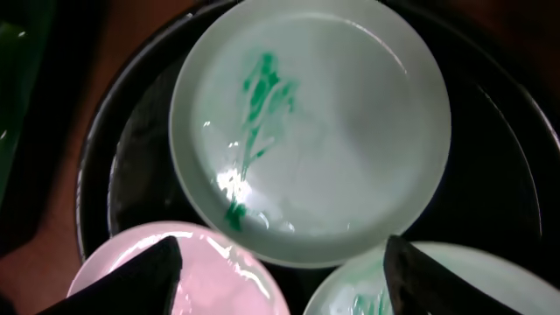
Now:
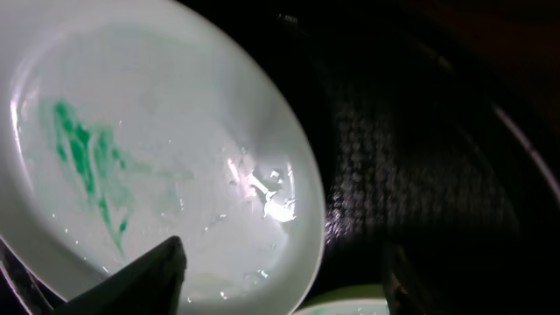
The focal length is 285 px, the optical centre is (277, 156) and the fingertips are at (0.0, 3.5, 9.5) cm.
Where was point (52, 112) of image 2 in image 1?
[260, 57]
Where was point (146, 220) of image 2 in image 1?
[285, 153]
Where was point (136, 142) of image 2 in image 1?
[312, 98]
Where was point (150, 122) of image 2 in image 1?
[331, 89]
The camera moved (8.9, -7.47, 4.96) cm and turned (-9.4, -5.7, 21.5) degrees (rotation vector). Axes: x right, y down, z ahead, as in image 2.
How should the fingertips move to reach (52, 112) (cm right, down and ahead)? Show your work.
In image 1: (260, 57)
Lens distortion: small
Without the rotation = (260, 57) rotated by (9.4, 5.7, -21.5) degrees = (241, 12)
Disparity in x = 241 − 52 = 189 px
Pixels from centre = 241 − 277 = -36 px
Depth = (focal length × move right − pixels from centre × move ahead) / disparity = (285 × 8.9 − (-36) × 4.96) / 189 = (2536.5 − (-178.56)) / 189 = 2715.06 / 189 = 14.4 cm
Right of the camera = (x − centre x) × depth / focal length = (52 − 277) × 14.4 / 285 = -11.4 cm
Down from the camera = (y − centre y) × depth / focal length = (112 − 156) × 14.4 / 285 = -2.2 cm
Offset = (right, down, depth) − fingertips = (-11.4, -2.2, 14.4) − (0.0, 3.5, 9.5) = (-11.4, -5.7, 4.9) cm
Between the fingers? no
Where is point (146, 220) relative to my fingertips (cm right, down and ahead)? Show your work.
In image 1: (285, 153)
Lens distortion: small
Without the rotation = (285, 153) rotated by (9.4, 5.7, -21.5) degrees = (303, 98)
Disparity in x = 303 − 146 = 157 px
Pixels from centre = 303 − 277 = 26 px
Depth = (focal length × move right − pixels from centre × move ahead) / disparity = (285 × 8.9 − 26 × 4.96) / 157 = (2536.5 − 128.96) / 157 = 2407.54 / 157 = 15.3 cm
Right of the camera = (x − centre x) × depth / focal length = (146 − 277) × 15.3 / 285 = -7.0 cm
Down from the camera = (y − centre y) × depth / focal length = (220 − 156) × 15.3 / 285 = 3.4 cm
Offset = (right, down, depth) − fingertips = (-7.0, 3.4, 15.3) − (0.0, 3.5, 9.5) = (-7.0, -0.1, 5.8) cm
Between the fingers? no
